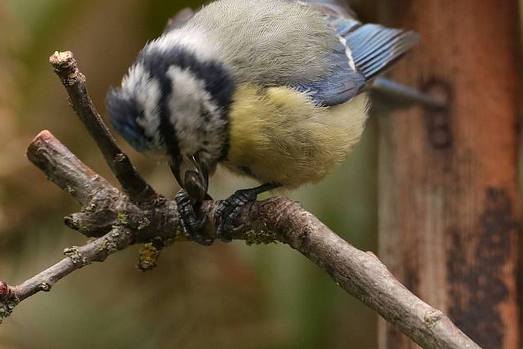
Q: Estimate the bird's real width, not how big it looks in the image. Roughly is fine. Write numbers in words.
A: Fifty-four millimetres
